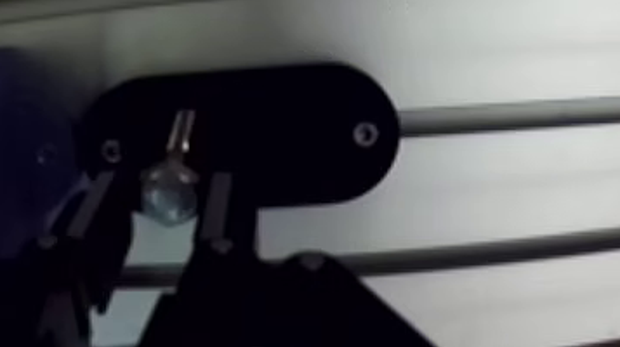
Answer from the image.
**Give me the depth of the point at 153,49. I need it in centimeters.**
~21.2cm

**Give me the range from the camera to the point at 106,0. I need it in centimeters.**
~21.4cm

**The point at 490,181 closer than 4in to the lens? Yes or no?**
no

